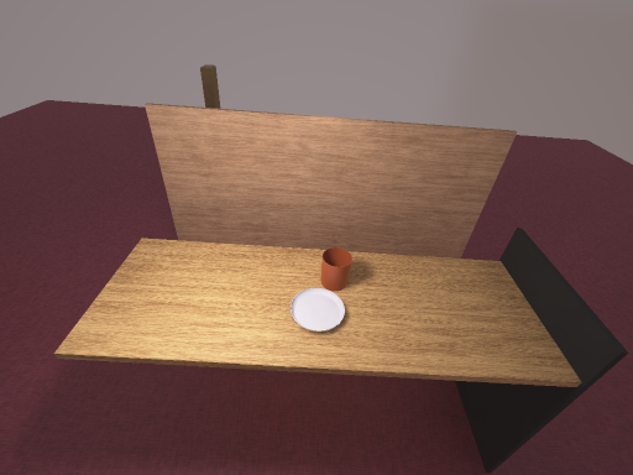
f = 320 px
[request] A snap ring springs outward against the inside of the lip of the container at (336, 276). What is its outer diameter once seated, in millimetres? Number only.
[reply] 107
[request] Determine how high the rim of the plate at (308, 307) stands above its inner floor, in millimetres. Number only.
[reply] 19
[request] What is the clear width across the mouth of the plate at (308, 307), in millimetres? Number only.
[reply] 184
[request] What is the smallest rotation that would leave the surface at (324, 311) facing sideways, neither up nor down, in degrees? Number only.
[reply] 90
